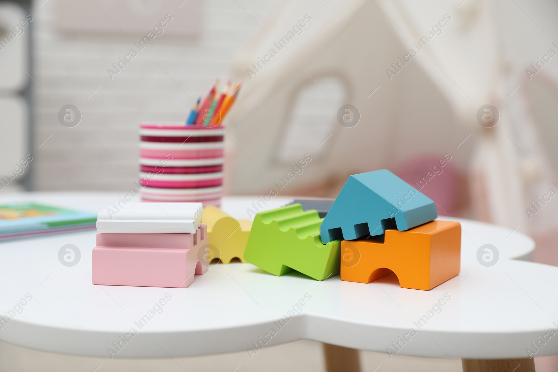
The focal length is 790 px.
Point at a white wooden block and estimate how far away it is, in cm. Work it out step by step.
Location: (151, 218)
Opposite edges: (97, 221), (201, 215)
Apparent size = √((201 - 97)² + (221 - 215)²) = 104 px
Physical size ≈ 7.5 cm
Distance = focal length × physical size / apparent size = 790 × 7.5 / 104 = 57.0 cm
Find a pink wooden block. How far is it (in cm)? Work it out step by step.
Location: (149, 259)
Opposite edges: (93, 263), (203, 256)
Apparent size = √((203 - 93)² + (263 - 256)²) = 110 px
Physical size ≈ 7.9 cm
Distance = focal length × physical size / apparent size = 790 × 7.9 / 110 = 56.7 cm
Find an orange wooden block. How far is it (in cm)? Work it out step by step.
Location: (406, 255)
Opposite edges: (341, 264), (460, 249)
Apparent size = √((460 - 341)² + (264 - 249)²) = 120 px
Physical size ≈ 8.6 cm
Distance = focal length × physical size / apparent size = 790 × 8.6 / 120 = 56.6 cm
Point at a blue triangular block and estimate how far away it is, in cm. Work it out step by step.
Location: (375, 207)
Opposite edges: (322, 222), (429, 198)
Apparent size = √((429 - 322)² + (222 - 198)²) = 110 px
Physical size ≈ 7.9 cm
Distance = focal length × physical size / apparent size = 790 × 7.9 / 110 = 56.7 cm
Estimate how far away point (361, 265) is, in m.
0.57
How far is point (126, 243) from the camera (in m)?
0.57
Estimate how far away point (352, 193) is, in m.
0.57
